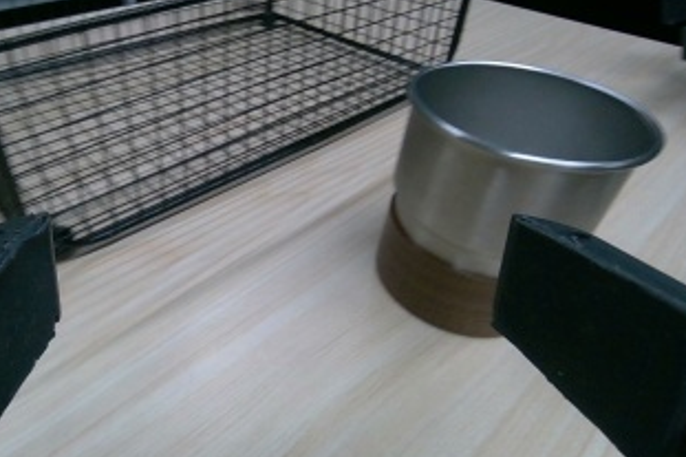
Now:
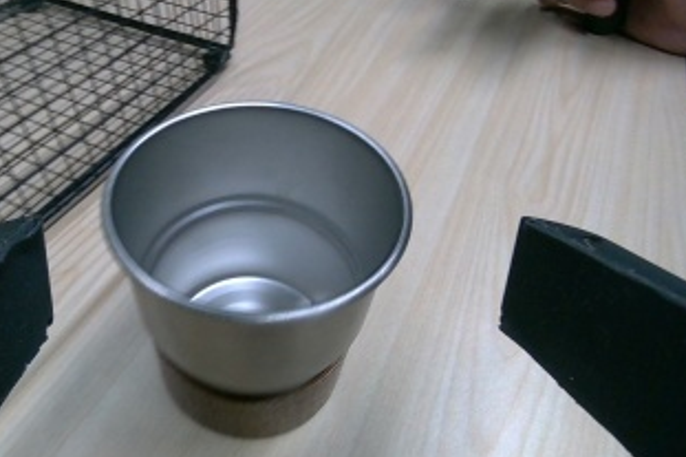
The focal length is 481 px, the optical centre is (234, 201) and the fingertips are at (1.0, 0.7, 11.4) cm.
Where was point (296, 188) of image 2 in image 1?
[531, 137]
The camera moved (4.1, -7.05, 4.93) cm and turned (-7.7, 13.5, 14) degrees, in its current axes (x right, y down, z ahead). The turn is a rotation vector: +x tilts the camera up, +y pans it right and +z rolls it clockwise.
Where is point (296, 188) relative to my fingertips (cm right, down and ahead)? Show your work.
In image 1: (531, 137)
Lens distortion: small
Corrected for the turn = (531, 137) rotated by (7.7, -13.5, -14) degrees = (371, 27)
Shift in y = 27 − 188 = -161 px
Pixels from centre = 27 − 201 = -174 px
Depth = (focal length × move down − pixels from centre × move ahead) / shift = (481 × (-7.05) − (-174) × 4.93) / (-161) = (-3391.05 − (-857.82)) / (-161) = -2533.23 / (-161) = 15.7 cm
Right of the camera = (x − centre x) × depth / focal length = (296 − 234) × 15.7 / 481 = 2.0 cm
Down from the camera = (y − centre y) × depth / focal length = (188 − 201) × 15.7 / 481 = -0.4 cm
From the fingertips = (right, down, depth) − fingertips = (2.0, -0.4, 15.7) − (1.0, 0.7, 11.4) = (1.0, -1.1, 4.3) cm
If I closed now, would that point be between the fingertips? no
